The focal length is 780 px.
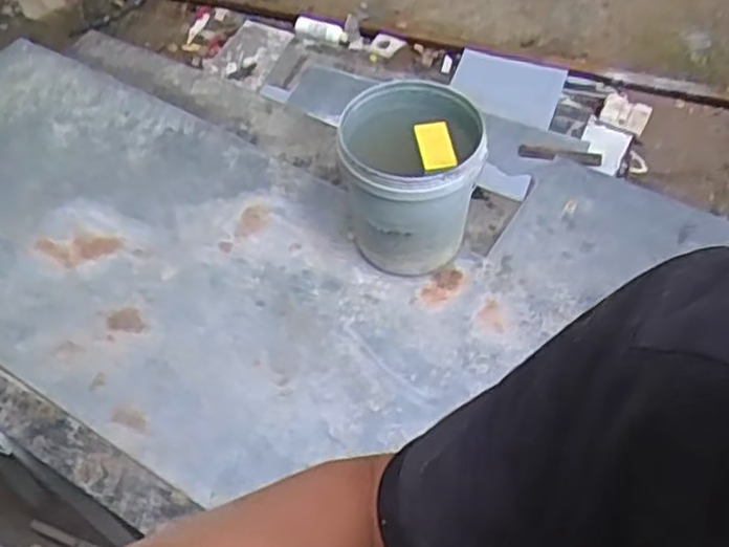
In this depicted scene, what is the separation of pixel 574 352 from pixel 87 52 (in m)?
1.947

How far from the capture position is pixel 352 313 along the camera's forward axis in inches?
66.05

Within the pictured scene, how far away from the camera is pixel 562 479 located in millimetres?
273

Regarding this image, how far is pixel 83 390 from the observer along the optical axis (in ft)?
5.164

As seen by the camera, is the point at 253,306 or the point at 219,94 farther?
the point at 219,94

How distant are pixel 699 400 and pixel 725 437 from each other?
0.013 metres

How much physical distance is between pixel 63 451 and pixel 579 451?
141.5 cm

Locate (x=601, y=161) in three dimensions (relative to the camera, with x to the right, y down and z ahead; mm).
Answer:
(801, -377, 2629)

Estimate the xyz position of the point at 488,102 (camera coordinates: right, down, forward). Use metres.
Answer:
(0.417, -0.575, 2.613)

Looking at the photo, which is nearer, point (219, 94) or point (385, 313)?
point (385, 313)

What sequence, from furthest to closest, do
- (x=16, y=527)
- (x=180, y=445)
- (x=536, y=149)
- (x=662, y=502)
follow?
1. (x=536, y=149)
2. (x=16, y=527)
3. (x=180, y=445)
4. (x=662, y=502)

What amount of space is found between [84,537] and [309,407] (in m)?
0.897

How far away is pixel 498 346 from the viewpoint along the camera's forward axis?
5.382 ft

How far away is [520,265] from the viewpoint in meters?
1.739

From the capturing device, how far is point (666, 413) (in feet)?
0.796

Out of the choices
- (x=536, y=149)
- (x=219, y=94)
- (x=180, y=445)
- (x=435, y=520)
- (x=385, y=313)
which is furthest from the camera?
(x=536, y=149)

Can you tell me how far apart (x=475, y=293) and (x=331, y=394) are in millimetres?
386

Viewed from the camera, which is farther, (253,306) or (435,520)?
(253,306)

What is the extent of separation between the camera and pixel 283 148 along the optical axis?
6.354 ft

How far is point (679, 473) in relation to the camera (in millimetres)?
238

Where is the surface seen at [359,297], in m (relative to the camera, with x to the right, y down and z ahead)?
(-0.010, 0.052, 1.702)

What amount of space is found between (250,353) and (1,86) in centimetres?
99.1

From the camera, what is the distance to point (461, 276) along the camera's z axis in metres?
1.707
